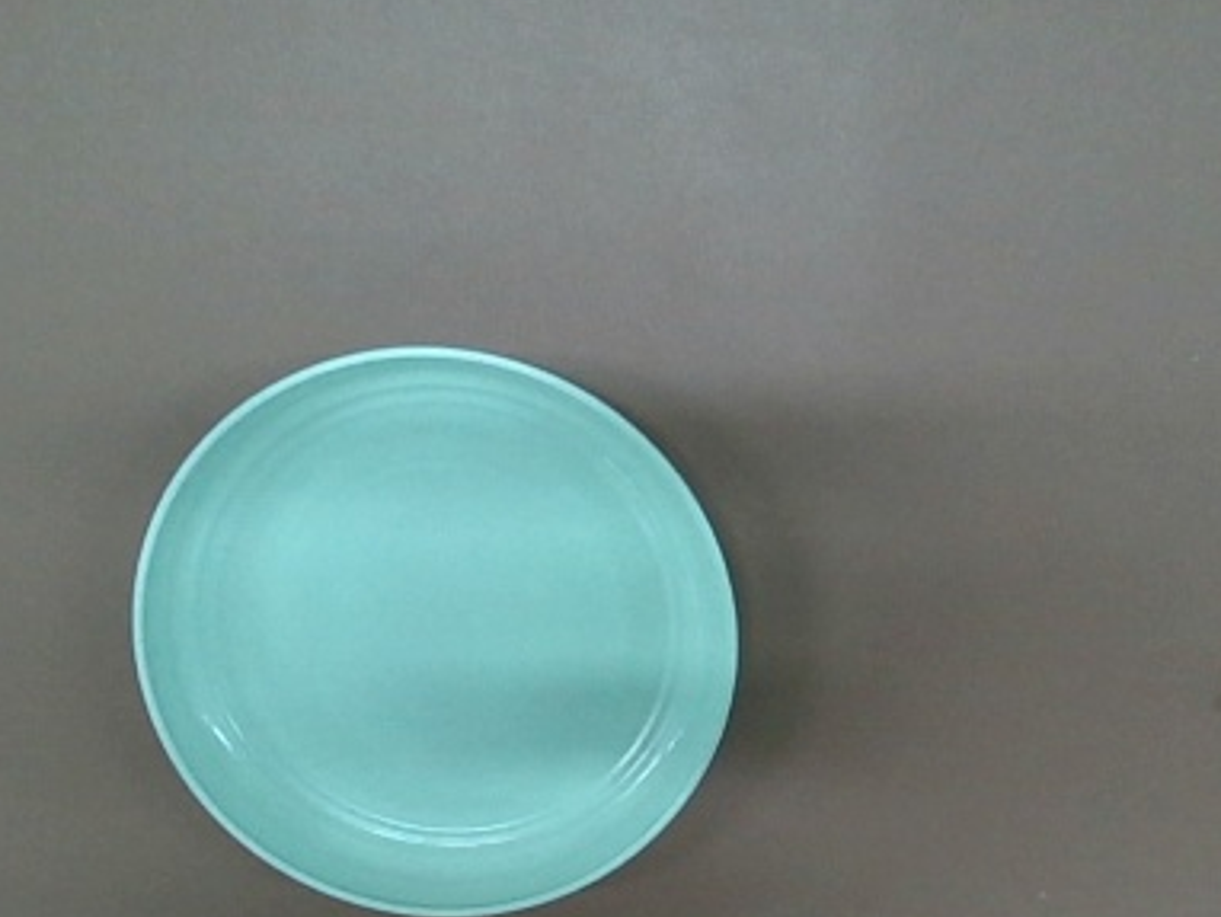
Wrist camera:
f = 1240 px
I'm about to grab the green plate. How wide is it?
A. 34.9 cm B. 61.7 cm C. 11.2 cm D. 19.7 cm
-> D
Depth of the green plate from the viewer?
A. 42.8 cm B. 63.3 cm
-> A
